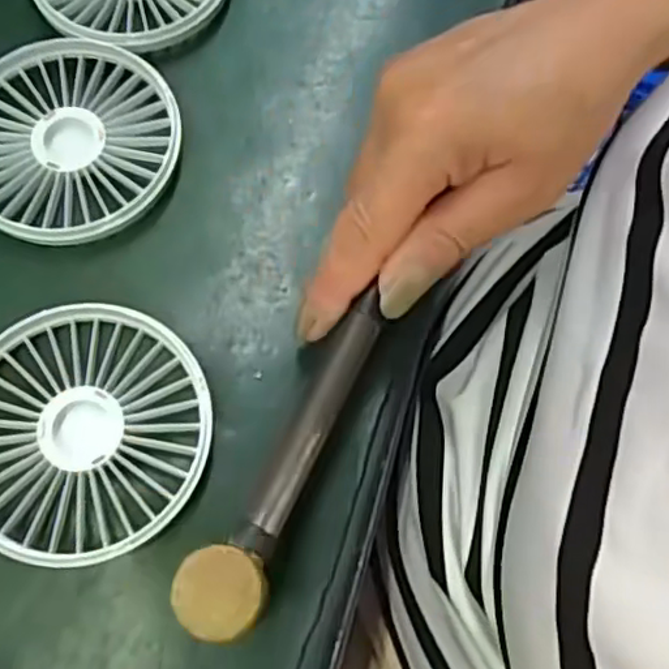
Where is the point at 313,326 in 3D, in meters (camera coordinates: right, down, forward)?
(-0.007, -0.003, 0.269)

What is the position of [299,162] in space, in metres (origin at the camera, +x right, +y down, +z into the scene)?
(-0.015, -0.071, 0.316)

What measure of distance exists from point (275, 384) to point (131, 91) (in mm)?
136

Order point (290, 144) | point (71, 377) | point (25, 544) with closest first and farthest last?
point (25, 544) → point (71, 377) → point (290, 144)

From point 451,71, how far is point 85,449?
177 millimetres

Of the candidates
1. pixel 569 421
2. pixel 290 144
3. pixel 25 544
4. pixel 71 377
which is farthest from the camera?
pixel 290 144

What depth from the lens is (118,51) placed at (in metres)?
0.308

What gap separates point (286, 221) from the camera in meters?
0.309

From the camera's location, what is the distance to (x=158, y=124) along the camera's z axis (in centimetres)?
30.6

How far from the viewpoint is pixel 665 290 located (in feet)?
0.718

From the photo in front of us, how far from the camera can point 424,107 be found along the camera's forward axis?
9.35 inches

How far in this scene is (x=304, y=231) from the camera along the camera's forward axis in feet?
1.009

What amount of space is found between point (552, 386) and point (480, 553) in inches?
3.40

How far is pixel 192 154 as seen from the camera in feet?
1.010

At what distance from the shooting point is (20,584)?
0.262 metres

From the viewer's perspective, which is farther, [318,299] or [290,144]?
[290,144]

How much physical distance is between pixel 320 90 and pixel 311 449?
16.0 centimetres

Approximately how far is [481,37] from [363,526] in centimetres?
17.3

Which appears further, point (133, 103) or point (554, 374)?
point (133, 103)

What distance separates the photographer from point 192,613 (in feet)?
0.687

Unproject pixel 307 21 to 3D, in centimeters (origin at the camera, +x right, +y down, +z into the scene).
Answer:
(-1.2, -14.0, 33.6)

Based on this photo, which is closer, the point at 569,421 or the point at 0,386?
the point at 569,421

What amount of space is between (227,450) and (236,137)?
12.8 cm
